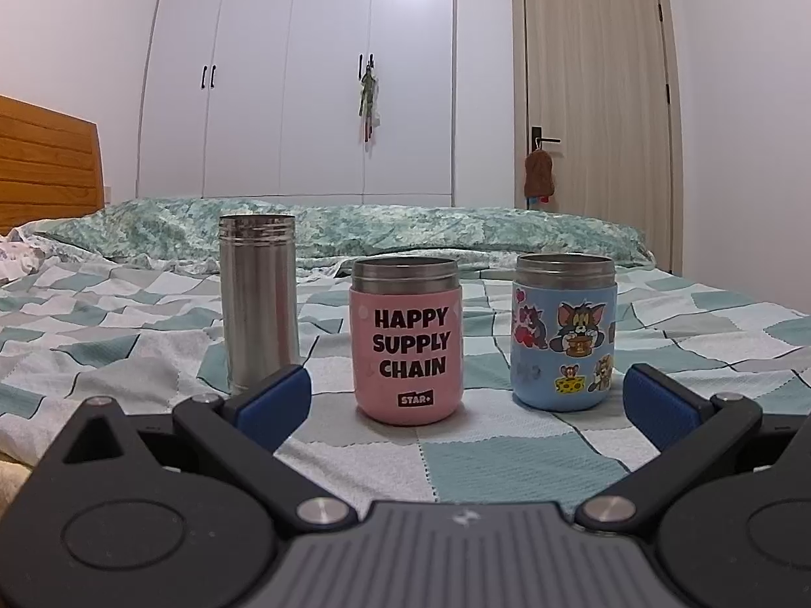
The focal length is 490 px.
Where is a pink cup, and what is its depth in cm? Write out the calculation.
Pixel: (407, 342)
Endpoints: (351, 341), (462, 339)
Apparent span = √((462 - 351)² + (341 - 339)²) = 111 px
Real span ≈ 7.9 cm
Depth = focal length × real span / apparent span = 490 × 7.9 / 111 = 34.9 cm
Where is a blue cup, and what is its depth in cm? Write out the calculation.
Pixel: (564, 332)
Endpoints: (511, 330), (614, 334)
Apparent span = √((614 - 511)² + (334 - 330)²) = 103 px
Real span ≈ 7.9 cm
Depth = focal length × real span / apparent span = 490 × 7.9 / 103 = 37.6 cm
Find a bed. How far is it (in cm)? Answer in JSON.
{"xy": [504, 466], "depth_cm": 25.7}
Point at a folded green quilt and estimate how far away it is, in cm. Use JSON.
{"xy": [353, 230], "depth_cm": 121.0}
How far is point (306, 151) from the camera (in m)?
2.31
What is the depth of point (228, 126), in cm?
226.5
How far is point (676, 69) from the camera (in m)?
2.46
